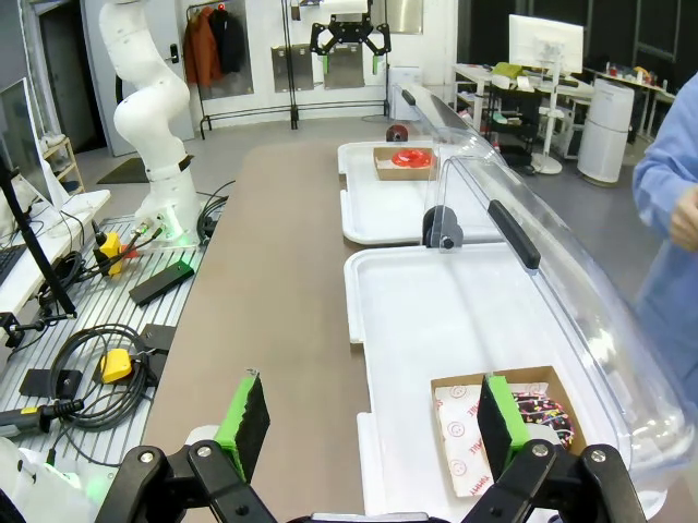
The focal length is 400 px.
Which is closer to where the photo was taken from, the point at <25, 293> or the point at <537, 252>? point at <537, 252>
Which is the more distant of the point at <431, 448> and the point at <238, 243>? point at <238, 243>
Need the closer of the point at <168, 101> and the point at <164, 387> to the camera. point at <164, 387>
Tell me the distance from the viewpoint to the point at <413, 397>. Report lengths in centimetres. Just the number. 41.2
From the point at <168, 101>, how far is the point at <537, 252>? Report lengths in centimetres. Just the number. 84.1
